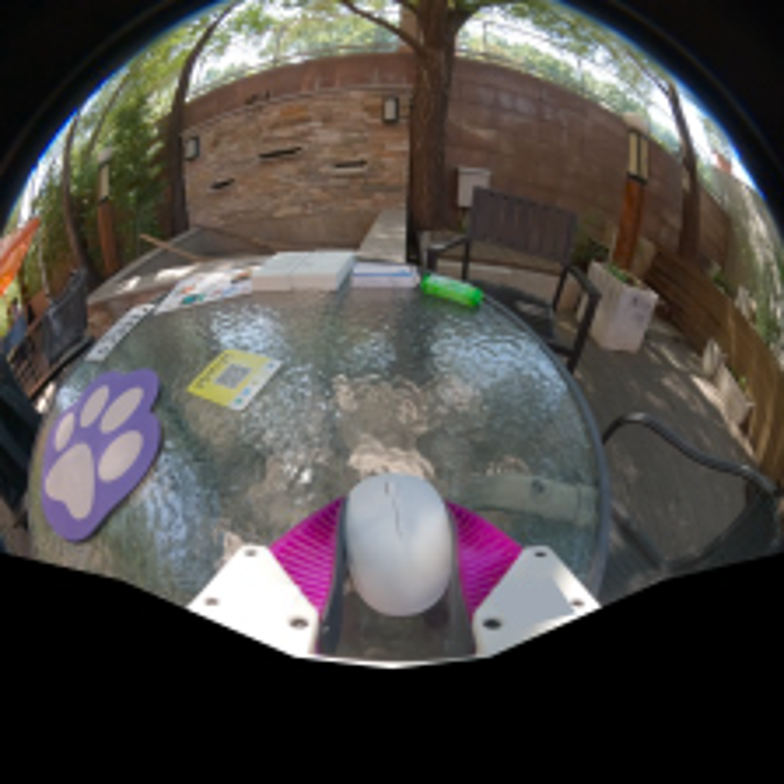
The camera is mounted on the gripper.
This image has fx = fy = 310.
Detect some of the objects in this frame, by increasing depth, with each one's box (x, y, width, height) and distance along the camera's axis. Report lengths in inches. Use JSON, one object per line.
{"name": "yellow card", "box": [189, 350, 91, 60], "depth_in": 11.7}
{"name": "green bottle", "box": [420, 273, 63, 35], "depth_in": 17.2}
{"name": "white book", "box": [252, 252, 102, 38], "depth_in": 17.8}
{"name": "metal patio chair", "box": [427, 189, 175, 182], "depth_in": 43.0}
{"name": "white planter", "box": [588, 262, 70, 92], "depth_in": 61.3}

